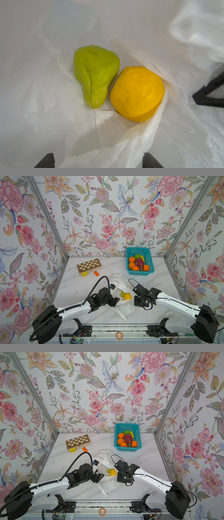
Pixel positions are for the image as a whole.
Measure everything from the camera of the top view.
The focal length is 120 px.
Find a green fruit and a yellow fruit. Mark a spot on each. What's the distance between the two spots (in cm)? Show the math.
Green fruit: at (95, 75), depth ≈ 15.8 cm
Yellow fruit: at (136, 95), depth ≈ 15.8 cm
Difference across the image ≈ 5.9 cm
Depth difference = 15.8 − 15.8 = 0.0 cm
Distance = √(difference across the image² + depth difference²) = √(5.9² + 0.0²) = 5.9 cm
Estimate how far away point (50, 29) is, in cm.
23.0
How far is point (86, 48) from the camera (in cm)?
17.5
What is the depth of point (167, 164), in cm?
18.5
